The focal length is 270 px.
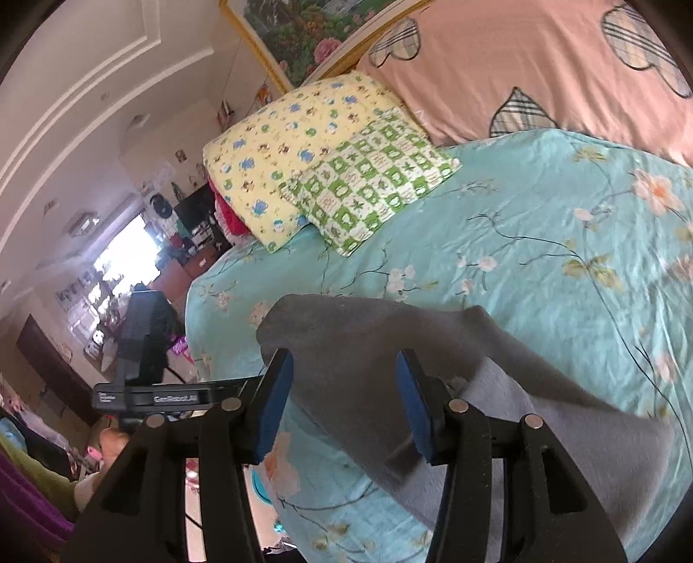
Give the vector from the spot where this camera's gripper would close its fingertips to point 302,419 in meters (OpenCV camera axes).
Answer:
(-0.045, 0.103, 0.123)

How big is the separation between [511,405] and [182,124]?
311.0 cm

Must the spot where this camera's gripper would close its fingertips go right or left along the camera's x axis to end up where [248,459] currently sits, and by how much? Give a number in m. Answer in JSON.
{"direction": "left", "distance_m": 0.029}

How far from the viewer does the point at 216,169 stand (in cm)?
53.1

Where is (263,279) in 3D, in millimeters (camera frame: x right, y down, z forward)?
(-172, -13, 544)

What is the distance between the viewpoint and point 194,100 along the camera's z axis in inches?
72.92

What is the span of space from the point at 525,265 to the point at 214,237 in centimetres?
227.0

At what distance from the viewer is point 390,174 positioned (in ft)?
1.65

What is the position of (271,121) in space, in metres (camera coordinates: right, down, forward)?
(-0.180, -0.405, 0.546)

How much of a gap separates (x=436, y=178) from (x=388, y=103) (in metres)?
0.26

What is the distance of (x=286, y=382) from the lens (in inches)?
4.02

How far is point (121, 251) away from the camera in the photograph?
2567 mm

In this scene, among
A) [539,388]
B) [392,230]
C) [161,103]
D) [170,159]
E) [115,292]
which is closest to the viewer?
[539,388]

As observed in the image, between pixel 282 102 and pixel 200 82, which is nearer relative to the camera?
pixel 282 102

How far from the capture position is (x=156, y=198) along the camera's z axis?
7.000 feet

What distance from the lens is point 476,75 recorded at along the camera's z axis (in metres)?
0.35

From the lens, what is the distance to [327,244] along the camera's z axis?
1.831 ft

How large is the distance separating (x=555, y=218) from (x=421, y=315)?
241mm

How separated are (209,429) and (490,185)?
0.51 meters

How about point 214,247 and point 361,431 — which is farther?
point 214,247

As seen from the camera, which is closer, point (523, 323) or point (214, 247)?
point (523, 323)

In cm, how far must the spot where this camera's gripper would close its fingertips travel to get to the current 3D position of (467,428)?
7.5

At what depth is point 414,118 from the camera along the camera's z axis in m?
0.55

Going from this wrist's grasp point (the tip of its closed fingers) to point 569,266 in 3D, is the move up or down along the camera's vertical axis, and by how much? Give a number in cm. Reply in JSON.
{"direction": "up", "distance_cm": 5.8}

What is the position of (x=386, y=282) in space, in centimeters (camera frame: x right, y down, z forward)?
(6.0, -0.5, 37.0)

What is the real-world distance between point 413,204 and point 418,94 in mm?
289

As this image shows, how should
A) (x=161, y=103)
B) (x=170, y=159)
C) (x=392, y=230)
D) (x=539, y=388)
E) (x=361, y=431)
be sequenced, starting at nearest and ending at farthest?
(x=539, y=388)
(x=361, y=431)
(x=392, y=230)
(x=161, y=103)
(x=170, y=159)
